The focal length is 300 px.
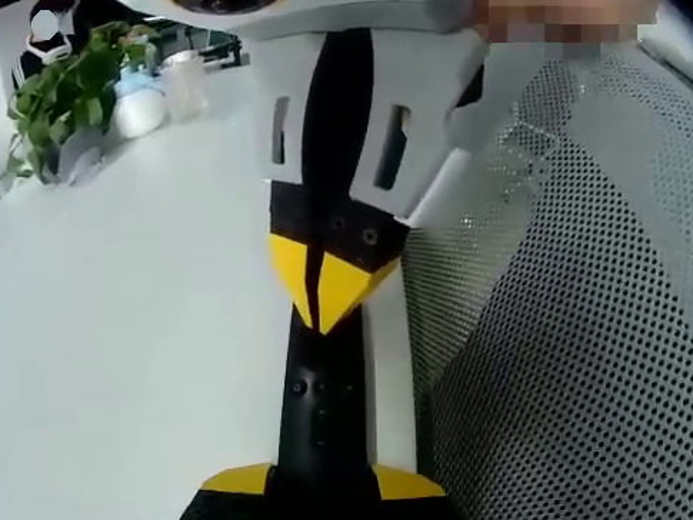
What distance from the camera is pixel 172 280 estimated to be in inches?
7.50

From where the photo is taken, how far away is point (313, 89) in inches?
3.84

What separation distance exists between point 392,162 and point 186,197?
0.246 meters

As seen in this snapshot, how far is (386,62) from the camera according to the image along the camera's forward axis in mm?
78

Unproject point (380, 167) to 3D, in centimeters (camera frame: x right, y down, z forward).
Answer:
(1.2, -3.1, 9.8)

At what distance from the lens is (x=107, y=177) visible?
33.9cm

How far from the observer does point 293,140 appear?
0.110m

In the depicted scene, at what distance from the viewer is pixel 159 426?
11.7cm

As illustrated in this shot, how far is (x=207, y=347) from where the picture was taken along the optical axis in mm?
154

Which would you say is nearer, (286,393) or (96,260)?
(286,393)

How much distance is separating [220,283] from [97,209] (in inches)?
9.84

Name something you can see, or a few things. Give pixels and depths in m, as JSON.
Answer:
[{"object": "white table", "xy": [109, 336], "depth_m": 0.154}, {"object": "black remote control", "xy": [317, 435], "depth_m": 0.110}]

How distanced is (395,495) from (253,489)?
4.6cm

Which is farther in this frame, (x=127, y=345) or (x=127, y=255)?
(x=127, y=255)

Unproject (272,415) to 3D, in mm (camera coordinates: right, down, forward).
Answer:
(-36, 75, 129)

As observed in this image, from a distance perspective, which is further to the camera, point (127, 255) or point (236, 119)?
point (236, 119)

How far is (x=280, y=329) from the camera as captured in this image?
165 mm

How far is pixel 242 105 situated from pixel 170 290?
489 mm
